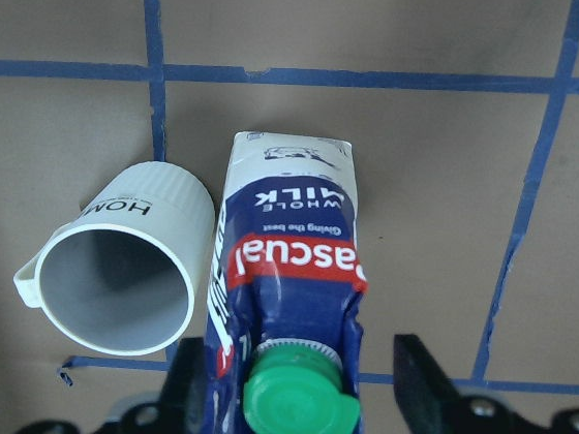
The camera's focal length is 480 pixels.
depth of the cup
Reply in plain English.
Around 30.8 cm.
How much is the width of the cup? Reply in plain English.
Something like 7.8 cm.
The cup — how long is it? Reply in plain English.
About 11.6 cm, I think.
